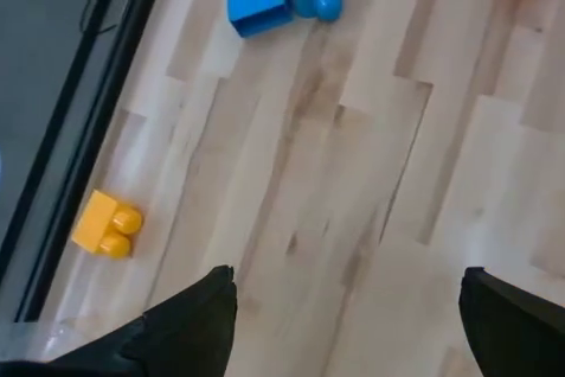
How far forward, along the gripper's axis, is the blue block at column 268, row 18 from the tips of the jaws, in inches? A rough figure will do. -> 14 inches
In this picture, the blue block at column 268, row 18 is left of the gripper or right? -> Left
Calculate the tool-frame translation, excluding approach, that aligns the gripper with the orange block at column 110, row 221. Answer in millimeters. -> 235 millimeters left, then 92 millimeters down
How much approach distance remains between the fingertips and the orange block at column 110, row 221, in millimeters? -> 295 millimeters
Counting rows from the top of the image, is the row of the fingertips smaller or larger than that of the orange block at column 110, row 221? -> Larger
